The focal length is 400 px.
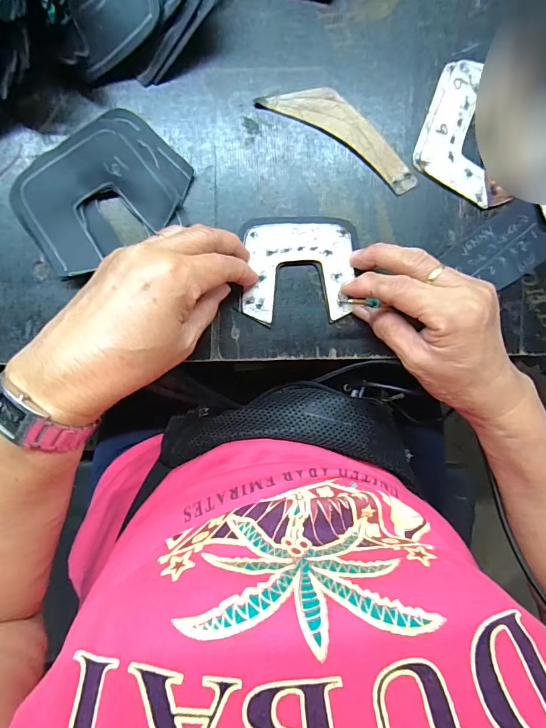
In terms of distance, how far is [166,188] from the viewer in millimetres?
281

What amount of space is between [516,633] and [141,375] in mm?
224

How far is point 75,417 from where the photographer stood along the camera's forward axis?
20.8cm

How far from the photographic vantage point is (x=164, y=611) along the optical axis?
18.5cm

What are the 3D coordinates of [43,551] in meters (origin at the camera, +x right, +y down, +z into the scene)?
(-0.146, 0.119, 0.254)

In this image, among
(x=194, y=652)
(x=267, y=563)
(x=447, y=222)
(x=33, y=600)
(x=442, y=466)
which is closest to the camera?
(x=194, y=652)

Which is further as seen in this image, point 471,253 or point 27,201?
point 471,253

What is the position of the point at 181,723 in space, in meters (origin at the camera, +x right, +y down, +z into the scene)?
(-0.035, 0.137, 0.151)

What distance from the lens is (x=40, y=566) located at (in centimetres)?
25.6

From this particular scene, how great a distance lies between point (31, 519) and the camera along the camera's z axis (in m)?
0.237

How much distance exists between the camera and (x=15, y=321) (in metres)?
0.285

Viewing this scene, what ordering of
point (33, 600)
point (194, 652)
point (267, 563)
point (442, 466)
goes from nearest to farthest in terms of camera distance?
point (194, 652) < point (267, 563) < point (33, 600) < point (442, 466)

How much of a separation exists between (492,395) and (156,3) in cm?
33.0

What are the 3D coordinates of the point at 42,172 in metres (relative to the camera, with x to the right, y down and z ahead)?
(-0.154, -0.128, 0.266)

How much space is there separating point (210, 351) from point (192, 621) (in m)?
0.175

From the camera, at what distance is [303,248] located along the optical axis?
295 millimetres

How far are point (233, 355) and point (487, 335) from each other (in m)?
0.173

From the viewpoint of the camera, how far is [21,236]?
0.279 meters

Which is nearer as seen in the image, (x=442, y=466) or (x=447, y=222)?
(x=447, y=222)

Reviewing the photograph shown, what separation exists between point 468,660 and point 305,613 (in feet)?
0.235

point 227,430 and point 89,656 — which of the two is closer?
point 89,656

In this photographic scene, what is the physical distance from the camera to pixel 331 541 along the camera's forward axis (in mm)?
236

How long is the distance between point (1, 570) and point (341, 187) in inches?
13.31
